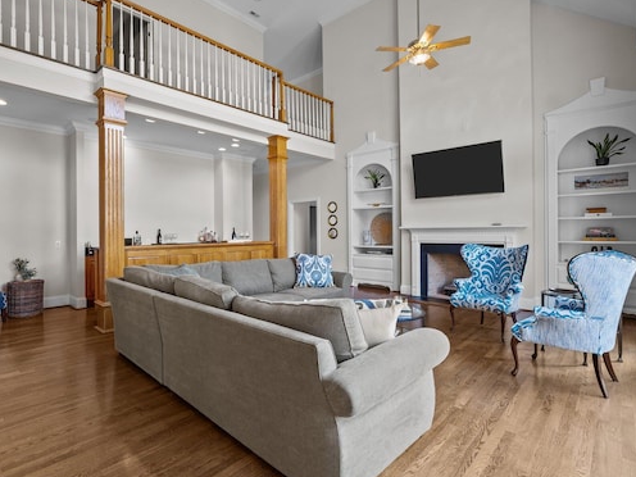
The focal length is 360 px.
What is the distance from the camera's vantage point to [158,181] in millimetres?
6841

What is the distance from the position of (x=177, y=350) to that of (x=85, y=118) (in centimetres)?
456

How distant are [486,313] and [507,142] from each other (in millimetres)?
2630

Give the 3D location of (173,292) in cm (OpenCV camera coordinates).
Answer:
(-113, 42, 270)

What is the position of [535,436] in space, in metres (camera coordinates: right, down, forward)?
(1.25, 1.16, 2.29)

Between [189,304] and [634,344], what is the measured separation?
4541 millimetres

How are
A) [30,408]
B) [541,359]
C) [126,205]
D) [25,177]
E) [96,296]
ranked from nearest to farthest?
[30,408], [541,359], [96,296], [25,177], [126,205]

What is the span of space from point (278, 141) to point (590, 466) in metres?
5.58

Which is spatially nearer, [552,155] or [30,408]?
[30,408]

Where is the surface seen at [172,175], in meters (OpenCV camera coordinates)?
(-3.03, -1.31, 7.07)

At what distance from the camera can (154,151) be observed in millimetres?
6744

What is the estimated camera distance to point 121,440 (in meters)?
2.02

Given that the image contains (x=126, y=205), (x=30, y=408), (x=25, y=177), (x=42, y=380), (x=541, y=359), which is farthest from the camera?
(x=126, y=205)

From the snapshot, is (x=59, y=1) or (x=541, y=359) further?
(x=59, y=1)

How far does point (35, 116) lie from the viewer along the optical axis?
4.87 metres

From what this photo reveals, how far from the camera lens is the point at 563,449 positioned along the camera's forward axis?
2168mm

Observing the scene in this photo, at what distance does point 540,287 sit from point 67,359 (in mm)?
6167

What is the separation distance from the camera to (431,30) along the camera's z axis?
386 cm

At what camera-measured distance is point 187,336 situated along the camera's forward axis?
230 cm

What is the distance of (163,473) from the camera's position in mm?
1770

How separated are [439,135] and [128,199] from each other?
18.8 feet

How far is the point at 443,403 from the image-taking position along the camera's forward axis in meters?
2.68

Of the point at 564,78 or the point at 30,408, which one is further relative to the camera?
the point at 564,78
